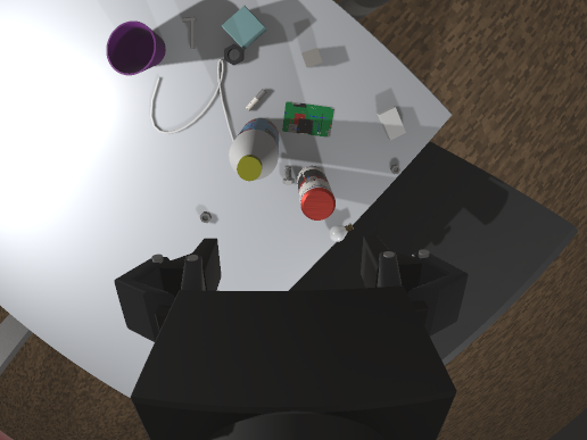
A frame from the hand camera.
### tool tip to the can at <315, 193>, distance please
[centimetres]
36.5

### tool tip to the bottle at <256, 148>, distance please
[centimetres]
30.4

